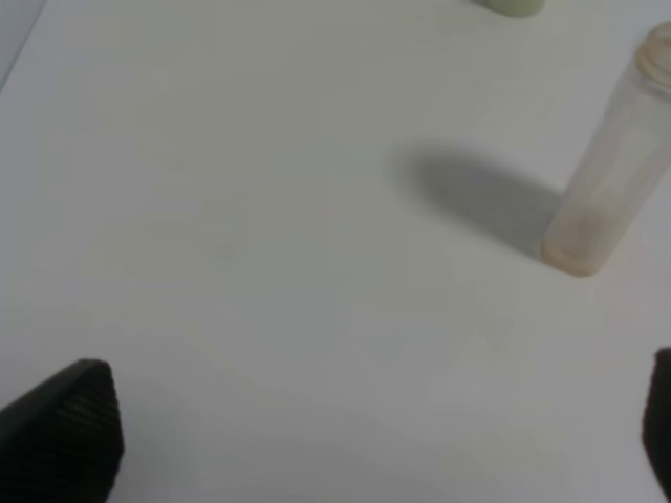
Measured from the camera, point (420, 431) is 0.339 metres away.
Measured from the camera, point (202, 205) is 0.414 metres away.
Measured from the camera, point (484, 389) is 0.356 metres away.
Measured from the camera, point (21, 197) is 0.408 metres away.
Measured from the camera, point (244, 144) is 0.448 metres away.
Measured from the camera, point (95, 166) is 0.427 metres away.
